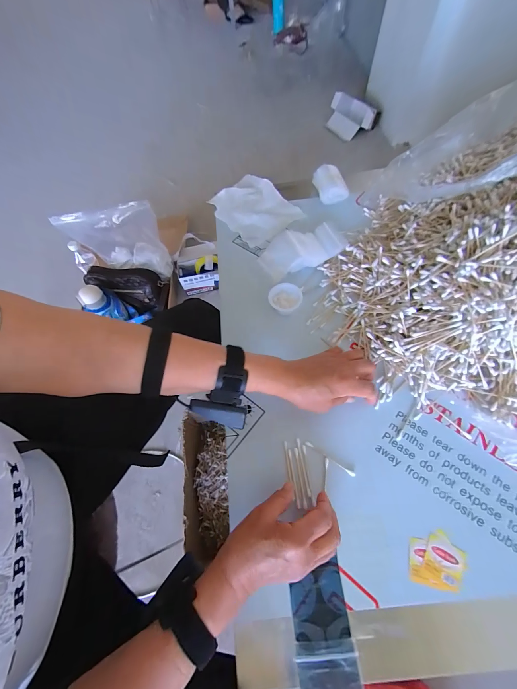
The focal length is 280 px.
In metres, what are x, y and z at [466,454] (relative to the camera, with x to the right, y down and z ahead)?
(0.271, 0.143, 0.351)

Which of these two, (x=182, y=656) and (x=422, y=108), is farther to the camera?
(x=422, y=108)

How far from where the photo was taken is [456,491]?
334mm

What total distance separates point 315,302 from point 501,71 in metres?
1.774

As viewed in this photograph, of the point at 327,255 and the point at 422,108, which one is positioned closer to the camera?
the point at 327,255

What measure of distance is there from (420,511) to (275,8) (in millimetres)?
2804

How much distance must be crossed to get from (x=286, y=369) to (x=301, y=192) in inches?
18.03

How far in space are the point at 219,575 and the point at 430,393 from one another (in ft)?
1.128

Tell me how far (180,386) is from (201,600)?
20.0cm

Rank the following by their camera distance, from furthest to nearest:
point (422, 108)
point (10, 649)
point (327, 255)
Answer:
point (422, 108)
point (327, 255)
point (10, 649)

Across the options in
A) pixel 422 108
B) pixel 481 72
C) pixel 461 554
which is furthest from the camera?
pixel 422 108

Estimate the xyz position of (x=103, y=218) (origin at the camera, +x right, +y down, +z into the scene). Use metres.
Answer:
(-0.438, -0.356, 0.801)

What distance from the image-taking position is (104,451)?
39.0 cm

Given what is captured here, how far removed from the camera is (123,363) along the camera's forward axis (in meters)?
0.275

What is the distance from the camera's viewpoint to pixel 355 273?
0.475 meters

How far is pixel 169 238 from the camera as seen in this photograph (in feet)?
4.064

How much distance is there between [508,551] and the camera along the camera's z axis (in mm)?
303

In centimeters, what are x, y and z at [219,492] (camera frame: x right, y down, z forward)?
(-9.7, 37.2, 68.0)

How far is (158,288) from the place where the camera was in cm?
96.2

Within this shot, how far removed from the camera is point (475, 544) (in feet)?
1.013

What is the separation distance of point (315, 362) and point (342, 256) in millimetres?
238

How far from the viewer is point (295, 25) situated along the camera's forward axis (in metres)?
1.893

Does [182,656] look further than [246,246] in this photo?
No
